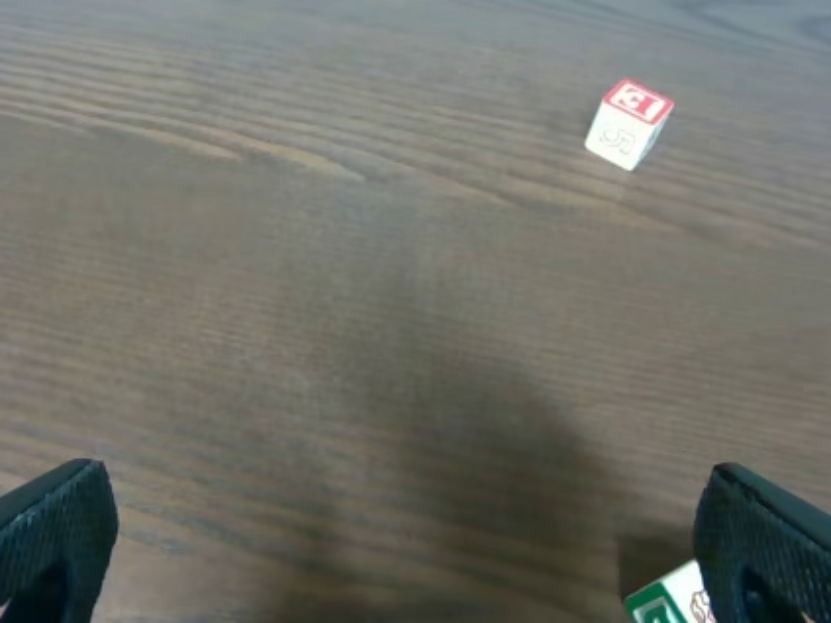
Operator: How much further along its pointing direction must the tool tip go to reach the level of the red-framed cube at column 628, row 124?
Robot: 0.253 meters
Operator: Is the red-framed cube at column 628, row 124 positioned to the left or right of the gripper in this frame?
Robot: right
